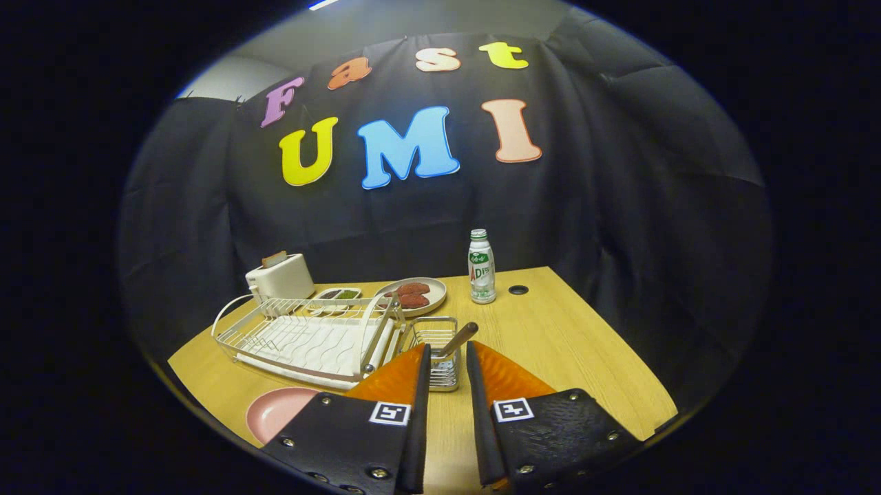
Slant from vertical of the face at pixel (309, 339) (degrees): 89
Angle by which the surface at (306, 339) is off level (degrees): 1
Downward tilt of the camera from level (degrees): 13
